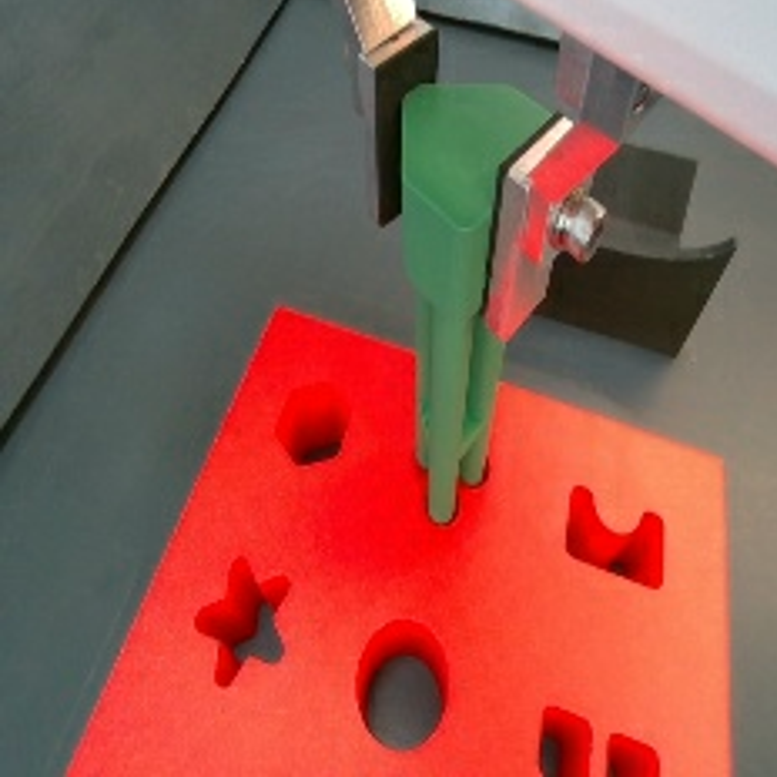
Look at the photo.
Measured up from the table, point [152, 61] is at 4 centimetres.
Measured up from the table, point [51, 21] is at 9 centimetres.
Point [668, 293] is 4 centimetres above the table.
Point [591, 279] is 3 centimetres above the table.
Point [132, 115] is 4 centimetres above the table.
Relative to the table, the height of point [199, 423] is 0 centimetres.
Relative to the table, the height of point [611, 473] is 5 centimetres.
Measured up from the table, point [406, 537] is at 5 centimetres.
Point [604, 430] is 5 centimetres above the table.
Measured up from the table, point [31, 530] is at 0 centimetres.
